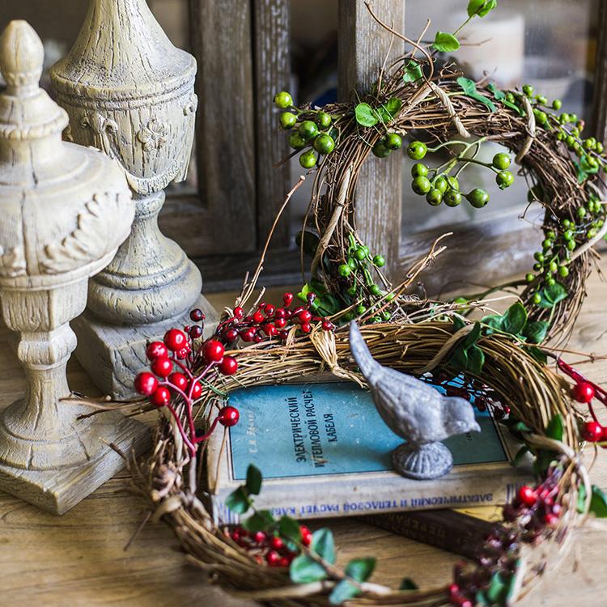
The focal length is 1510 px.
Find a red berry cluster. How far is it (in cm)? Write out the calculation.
Pixel: (186, 374)
Opposite edges: (191, 312), (194, 452)
Apparent span = √((194 - 191)² + (452 - 312)²) = 140 px
Physical span ≈ 8.8 cm
Depth = focal length × physical span / apparent span = 1510 × 8.8 / 140 = 94.9 cm
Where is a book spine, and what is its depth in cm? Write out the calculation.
Pixel: (369, 500)
Opposite edges: (214, 507), (515, 493)
Apparent span = √((515 - 214)² + (507 - 493)²) = 301 px
Physical span ≈ 18.6 cm
Depth = focal length × physical span / apparent span = 1510 × 18.6 / 301 = 93.3 cm
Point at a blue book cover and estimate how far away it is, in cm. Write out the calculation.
Pixel: (345, 457)
Opposite edges: (212, 443), (528, 474)
Apparent span = √((528 - 212)² + (474 - 443)²) = 318 px
Physical span ≈ 20.0 cm
Depth = focal length × physical span / apparent span = 1510 × 20.0 / 318 = 95.0 cm
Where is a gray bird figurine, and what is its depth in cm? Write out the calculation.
Pixel: (413, 414)
Opposite edges: (350, 325), (452, 466)
Apparent span = √((452 - 350)² + (466 - 325)²) = 174 px
Physical span ≈ 10.7 cm
Depth = focal length × physical span / apparent span = 1510 × 10.7 / 174 = 92.9 cm
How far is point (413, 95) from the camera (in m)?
1.05
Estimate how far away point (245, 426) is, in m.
0.98
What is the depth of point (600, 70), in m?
1.21
